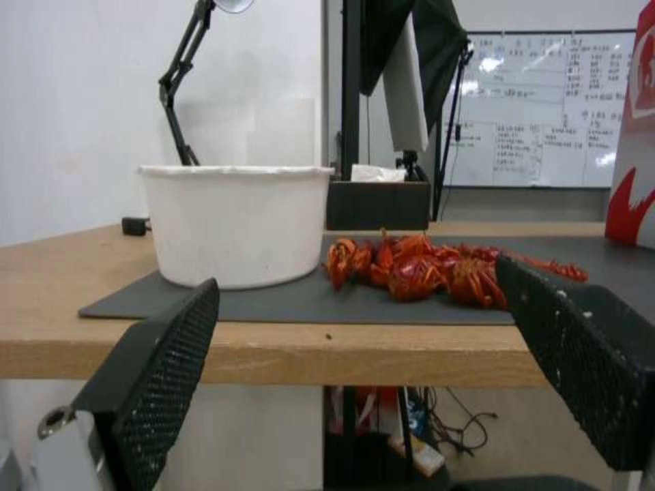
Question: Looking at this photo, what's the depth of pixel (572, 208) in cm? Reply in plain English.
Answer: Pixel (572, 208) has a depth from the camera of 282.9 cm.

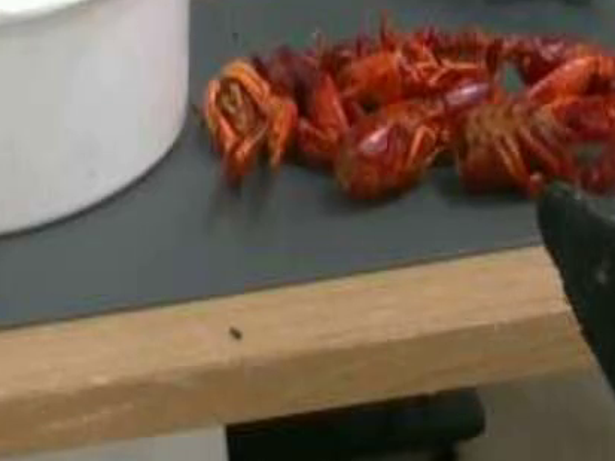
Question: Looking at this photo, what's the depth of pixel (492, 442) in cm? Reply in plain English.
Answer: Pixel (492, 442) has a depth from the camera of 145.9 cm.

